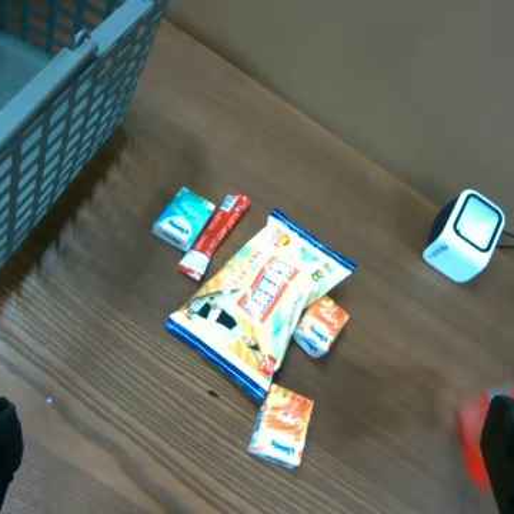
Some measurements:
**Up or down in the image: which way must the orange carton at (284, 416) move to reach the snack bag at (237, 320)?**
up

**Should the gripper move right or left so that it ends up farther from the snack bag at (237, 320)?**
right

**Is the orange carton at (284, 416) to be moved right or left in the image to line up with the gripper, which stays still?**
left

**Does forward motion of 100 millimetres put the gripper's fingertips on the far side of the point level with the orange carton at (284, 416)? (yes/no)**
no

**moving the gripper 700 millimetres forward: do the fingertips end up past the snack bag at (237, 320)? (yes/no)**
yes

